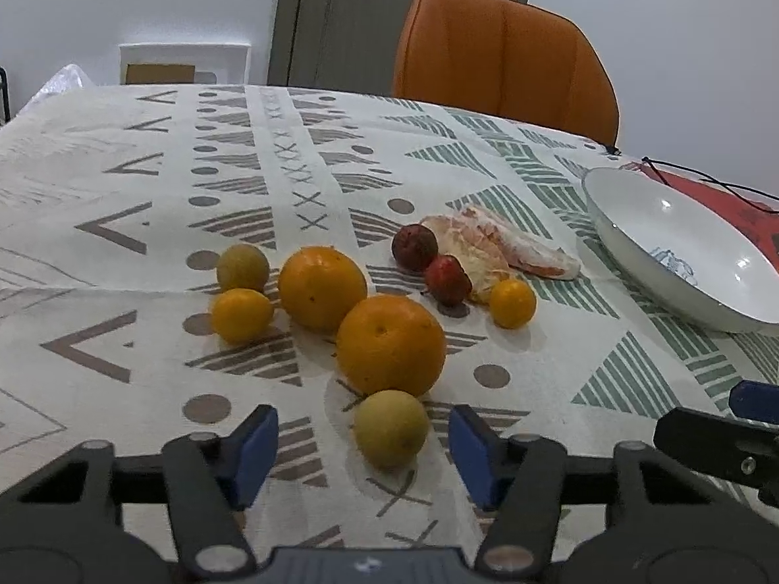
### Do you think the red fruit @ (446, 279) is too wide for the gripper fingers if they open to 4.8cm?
No.

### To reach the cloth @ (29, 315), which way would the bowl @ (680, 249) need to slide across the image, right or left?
Left.

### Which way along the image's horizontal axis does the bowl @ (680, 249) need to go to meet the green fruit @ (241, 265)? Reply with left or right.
Left.

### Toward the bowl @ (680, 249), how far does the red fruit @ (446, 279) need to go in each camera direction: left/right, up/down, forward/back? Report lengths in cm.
24.1cm to the right / 3.4cm up / 12.5cm forward.

